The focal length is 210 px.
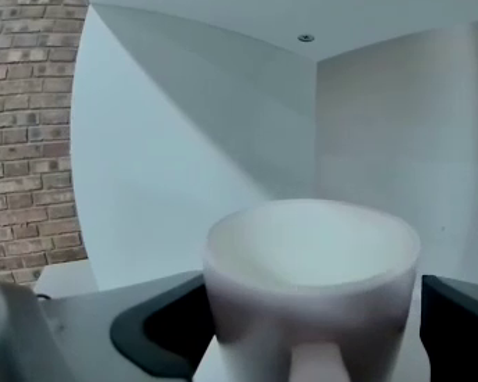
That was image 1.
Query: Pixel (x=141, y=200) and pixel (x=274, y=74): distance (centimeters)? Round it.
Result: That's roughly 16 cm.
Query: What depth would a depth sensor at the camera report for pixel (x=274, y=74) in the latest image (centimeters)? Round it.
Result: It's roughly 19 cm from the lens.
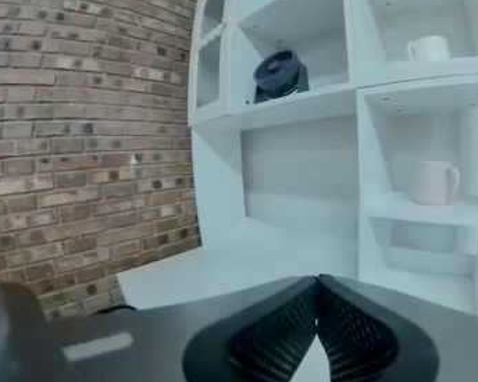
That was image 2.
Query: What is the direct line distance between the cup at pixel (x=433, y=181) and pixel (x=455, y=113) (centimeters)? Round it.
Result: Best guess: 32 cm.
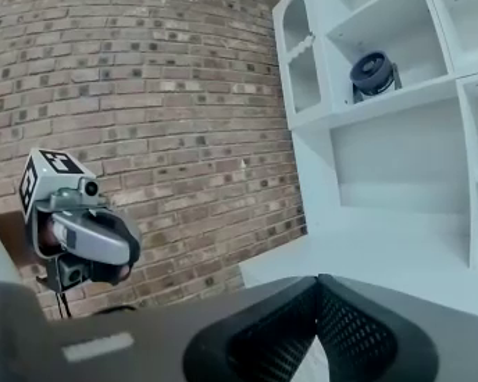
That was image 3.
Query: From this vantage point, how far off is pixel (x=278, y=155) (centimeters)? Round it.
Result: Depth: 106 cm.
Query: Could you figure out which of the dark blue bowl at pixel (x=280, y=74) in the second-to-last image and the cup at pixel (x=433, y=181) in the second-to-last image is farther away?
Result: the dark blue bowl
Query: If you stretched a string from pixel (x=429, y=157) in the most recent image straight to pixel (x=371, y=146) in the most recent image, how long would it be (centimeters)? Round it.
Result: 28 cm
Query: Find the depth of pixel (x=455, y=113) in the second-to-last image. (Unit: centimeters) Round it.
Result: About 36 cm from the camera.
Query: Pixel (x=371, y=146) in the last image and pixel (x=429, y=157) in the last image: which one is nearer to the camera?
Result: Pixel (x=429, y=157) in the last image is closer to the camera.
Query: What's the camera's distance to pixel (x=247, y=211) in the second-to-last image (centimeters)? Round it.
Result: Maybe 111 cm.
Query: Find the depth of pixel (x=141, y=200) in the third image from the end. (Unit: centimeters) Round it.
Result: 17 cm.
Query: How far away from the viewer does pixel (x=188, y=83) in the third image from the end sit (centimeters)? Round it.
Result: Looks like 17 cm.
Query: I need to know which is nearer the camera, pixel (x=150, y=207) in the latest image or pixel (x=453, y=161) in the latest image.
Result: pixel (x=453, y=161) in the latest image
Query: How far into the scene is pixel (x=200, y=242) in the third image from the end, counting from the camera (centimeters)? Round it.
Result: Around 19 cm.
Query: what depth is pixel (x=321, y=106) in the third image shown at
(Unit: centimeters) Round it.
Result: That's 71 cm.
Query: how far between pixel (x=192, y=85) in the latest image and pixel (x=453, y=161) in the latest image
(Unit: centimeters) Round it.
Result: Somewhere around 111 cm.
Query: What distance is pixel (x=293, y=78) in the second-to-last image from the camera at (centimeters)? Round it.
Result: Its depth is about 55 cm.
